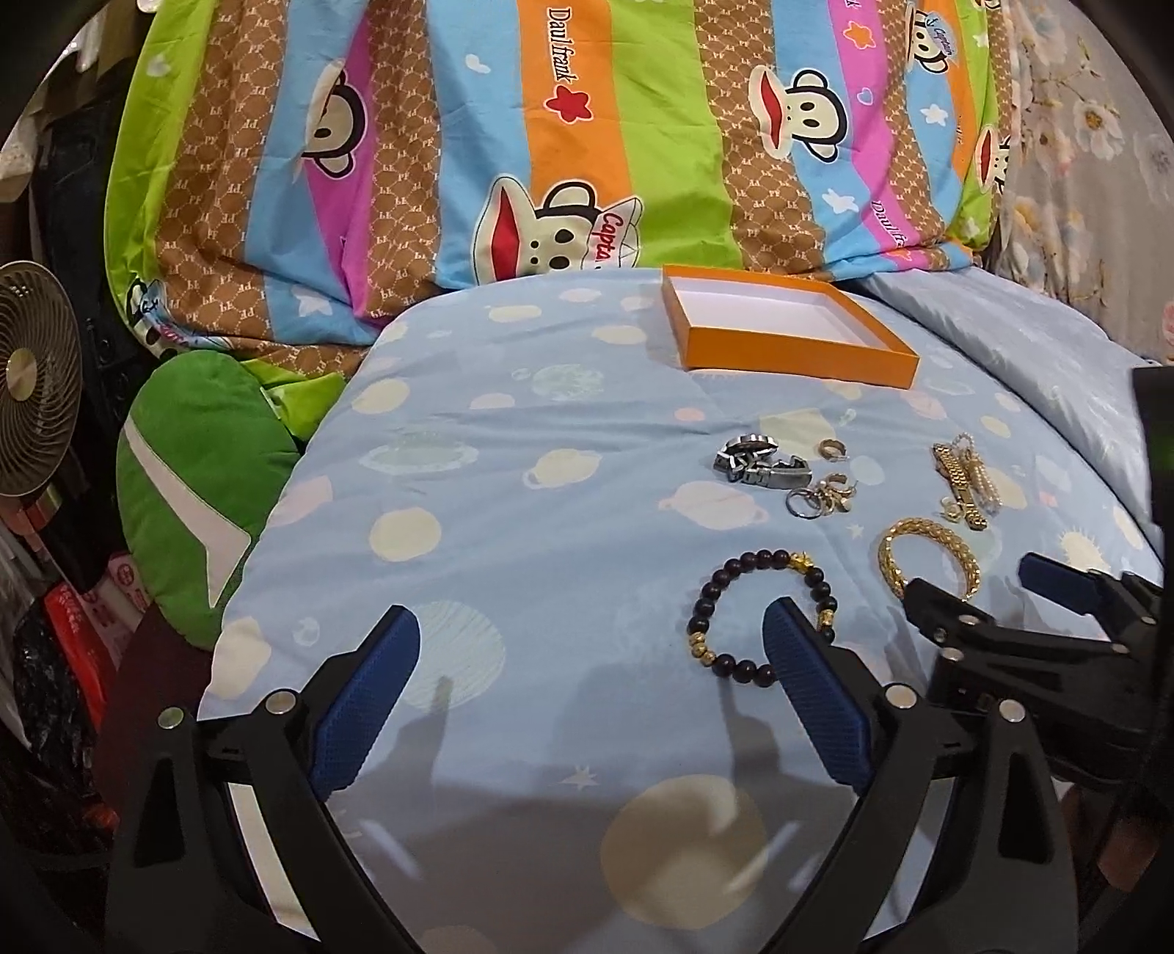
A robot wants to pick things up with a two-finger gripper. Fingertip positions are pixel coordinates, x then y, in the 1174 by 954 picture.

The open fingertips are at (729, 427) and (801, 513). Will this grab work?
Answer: Yes

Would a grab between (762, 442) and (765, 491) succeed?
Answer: Yes

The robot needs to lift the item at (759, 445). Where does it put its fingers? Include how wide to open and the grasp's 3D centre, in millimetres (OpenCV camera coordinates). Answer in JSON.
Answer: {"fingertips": [[760, 431], [766, 507]], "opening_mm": 66, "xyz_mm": [95, -6, 229]}

